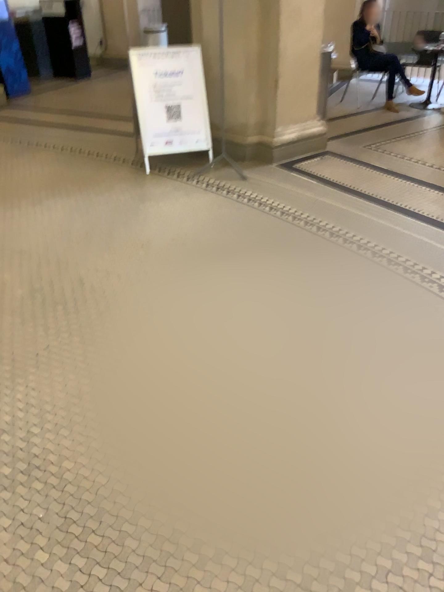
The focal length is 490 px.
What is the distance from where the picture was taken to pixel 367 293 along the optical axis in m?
2.79

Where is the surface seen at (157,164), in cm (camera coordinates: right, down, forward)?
(-63, -125, 473)

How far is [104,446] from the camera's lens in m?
1.94

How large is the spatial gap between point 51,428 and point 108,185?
2752mm

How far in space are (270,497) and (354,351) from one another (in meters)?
0.92

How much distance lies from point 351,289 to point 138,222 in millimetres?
1683

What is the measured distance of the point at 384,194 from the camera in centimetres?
402

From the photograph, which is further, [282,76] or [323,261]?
[282,76]

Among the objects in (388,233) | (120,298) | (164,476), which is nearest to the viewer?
(164,476)

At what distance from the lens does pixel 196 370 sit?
231 centimetres

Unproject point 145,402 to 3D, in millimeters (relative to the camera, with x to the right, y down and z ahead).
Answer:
(-336, 470, 2141)

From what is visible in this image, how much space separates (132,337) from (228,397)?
2.13 feet

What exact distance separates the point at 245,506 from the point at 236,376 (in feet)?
2.18

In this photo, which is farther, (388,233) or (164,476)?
(388,233)

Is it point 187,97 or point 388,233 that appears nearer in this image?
point 388,233

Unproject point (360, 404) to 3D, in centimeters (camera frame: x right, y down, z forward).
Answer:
(59, 47, 210)

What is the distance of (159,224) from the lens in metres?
3.63

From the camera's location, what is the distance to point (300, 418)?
80.4 inches

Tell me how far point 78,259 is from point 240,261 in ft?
3.45

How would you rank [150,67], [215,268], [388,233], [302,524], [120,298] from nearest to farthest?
[302,524] < [120,298] < [215,268] < [388,233] < [150,67]

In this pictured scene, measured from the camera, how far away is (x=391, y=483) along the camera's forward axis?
1.77 m

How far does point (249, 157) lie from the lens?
15.6ft

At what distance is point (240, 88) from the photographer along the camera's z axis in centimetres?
464
